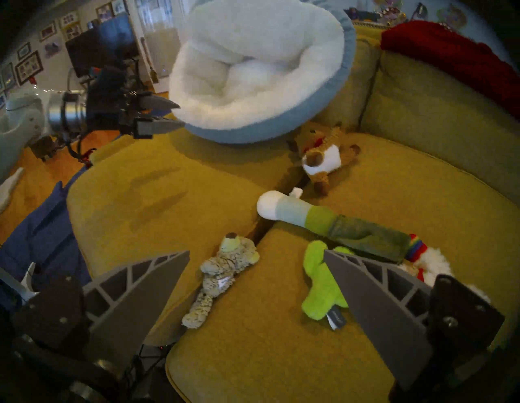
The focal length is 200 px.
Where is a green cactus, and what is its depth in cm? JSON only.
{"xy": [318, 284], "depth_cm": 23.6}
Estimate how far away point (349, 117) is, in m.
0.58
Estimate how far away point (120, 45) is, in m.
2.92
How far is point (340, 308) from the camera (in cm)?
23.5
